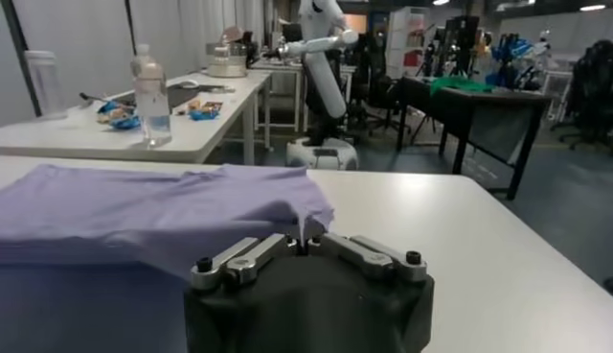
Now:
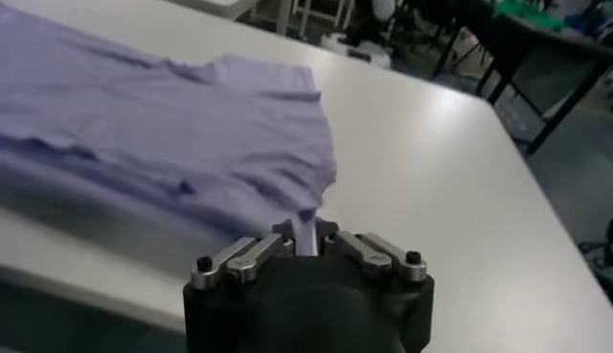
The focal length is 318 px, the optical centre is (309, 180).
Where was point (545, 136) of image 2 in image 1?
[518, 180]
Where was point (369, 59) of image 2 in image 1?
[336, 153]
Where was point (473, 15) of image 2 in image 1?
[414, 95]
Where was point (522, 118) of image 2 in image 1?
[490, 169]
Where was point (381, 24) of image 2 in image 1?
[337, 120]
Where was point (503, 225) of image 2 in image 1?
[553, 318]
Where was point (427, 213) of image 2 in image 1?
[469, 330]
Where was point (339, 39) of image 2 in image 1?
[304, 143]
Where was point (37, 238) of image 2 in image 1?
out of view
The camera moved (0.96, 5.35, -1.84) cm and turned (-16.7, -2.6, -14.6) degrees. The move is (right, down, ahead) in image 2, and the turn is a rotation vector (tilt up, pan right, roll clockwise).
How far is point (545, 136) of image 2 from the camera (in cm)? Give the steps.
Same point in image 1: (518, 180)
Lens distortion: small
With the camera's turn undone = (518, 180) rotated by (16.7, 2.6, 14.6) degrees = (548, 143)
Parallax in y = 143 - 136 = 7 px, too small to triangulate
Depth ≈ 221.6 cm
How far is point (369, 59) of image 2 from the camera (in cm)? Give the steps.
Same point in image 1: (336, 153)
Lens distortion: small
With the camera's turn undone = (336, 153) rotated by (16.7, 2.6, 14.6) degrees = (372, 66)
Parallax in y = 66 - 59 = 7 px, too small to triangulate
Depth ≈ 227.1 cm
